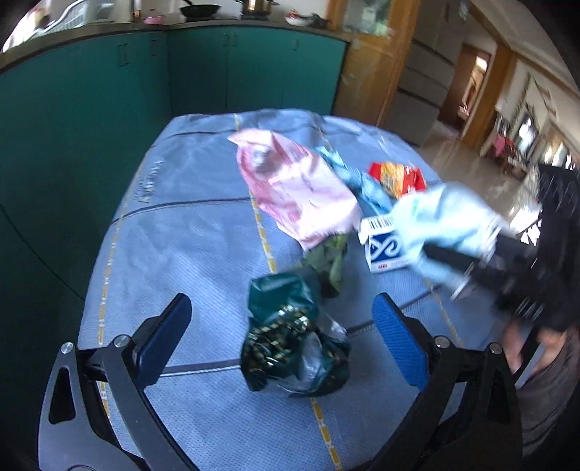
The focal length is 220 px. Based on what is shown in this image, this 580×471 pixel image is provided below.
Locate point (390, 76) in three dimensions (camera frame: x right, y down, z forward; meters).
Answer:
(0.611, -0.871, 0.898)

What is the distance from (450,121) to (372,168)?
5.27 meters

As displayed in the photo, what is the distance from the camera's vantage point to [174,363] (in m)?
0.12

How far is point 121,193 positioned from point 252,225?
0.81 meters

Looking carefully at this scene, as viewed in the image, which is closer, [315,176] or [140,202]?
[315,176]

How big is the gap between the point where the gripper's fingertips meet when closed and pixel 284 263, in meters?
0.06

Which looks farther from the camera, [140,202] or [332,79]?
[332,79]

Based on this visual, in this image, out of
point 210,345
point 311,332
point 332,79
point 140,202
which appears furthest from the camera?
point 332,79

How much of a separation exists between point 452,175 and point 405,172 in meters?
2.05

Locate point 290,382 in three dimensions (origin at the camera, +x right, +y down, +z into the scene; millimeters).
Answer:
(5, 82, 103)

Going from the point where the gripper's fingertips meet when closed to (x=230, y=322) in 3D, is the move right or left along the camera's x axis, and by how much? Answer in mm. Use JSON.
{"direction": "left", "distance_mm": 37}

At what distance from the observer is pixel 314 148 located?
0.33 m

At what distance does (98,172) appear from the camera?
1.768ft

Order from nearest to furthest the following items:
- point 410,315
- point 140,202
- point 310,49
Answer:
1. point 410,315
2. point 140,202
3. point 310,49

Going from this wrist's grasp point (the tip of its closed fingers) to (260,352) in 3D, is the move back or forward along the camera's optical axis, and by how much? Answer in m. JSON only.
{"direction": "back", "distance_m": 0.026}

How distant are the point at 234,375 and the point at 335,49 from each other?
186.5 centimetres

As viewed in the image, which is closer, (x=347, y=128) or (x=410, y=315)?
(x=410, y=315)

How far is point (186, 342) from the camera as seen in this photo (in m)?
0.14

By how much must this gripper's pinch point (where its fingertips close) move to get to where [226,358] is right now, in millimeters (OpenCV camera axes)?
(-38, 52, 3)

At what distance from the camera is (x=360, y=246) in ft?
0.71

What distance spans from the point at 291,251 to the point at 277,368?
0.375 ft

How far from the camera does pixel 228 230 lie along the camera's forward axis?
0.21 m

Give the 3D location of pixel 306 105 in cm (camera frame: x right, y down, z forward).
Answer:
(20.2, -101.7, 157.2)

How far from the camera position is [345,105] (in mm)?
1427

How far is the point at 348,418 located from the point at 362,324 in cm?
7.8

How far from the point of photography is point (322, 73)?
1354 millimetres

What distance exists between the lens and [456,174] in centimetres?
167.8
